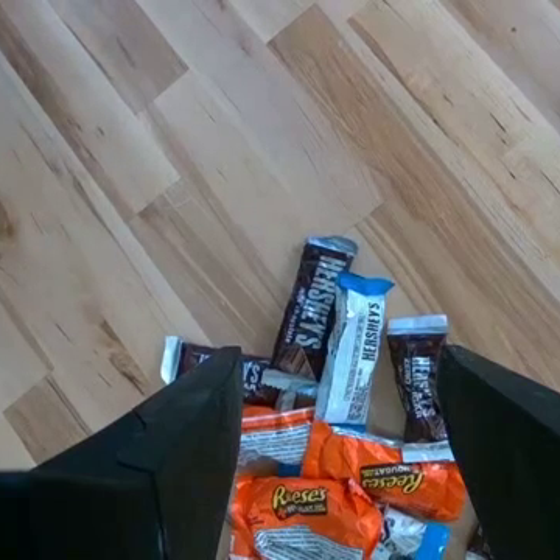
I'm the arm. In my wrist camera, how far is the orange wrapper at (297, 506) above or below where I'm pointing? Measure in centimeters. Answer: Down 13.8cm
How far in front of the end effector tip, along its axis, is the white-and-blue wrapped candy at (355, 350)? Measure in centimeters. Answer: 13.9cm
What distance separates the orange wrapper at (297, 506) from the camera? Measure in centimeters. Answer: 25.3cm
